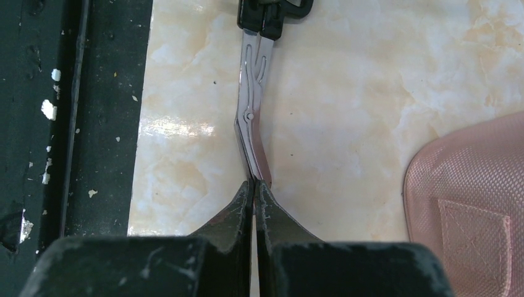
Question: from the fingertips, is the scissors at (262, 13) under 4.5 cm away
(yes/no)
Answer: no

